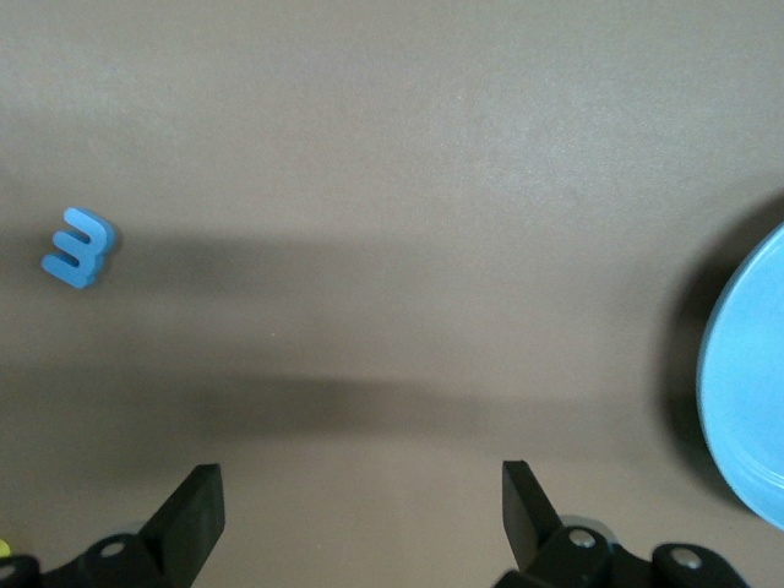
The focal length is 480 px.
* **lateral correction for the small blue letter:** left
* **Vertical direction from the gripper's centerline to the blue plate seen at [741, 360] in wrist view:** up
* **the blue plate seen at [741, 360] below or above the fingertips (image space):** above
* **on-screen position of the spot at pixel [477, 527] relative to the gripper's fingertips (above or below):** below
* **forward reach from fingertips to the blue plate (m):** 0.08
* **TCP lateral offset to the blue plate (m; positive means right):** 0.19
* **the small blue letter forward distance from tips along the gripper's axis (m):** 0.08
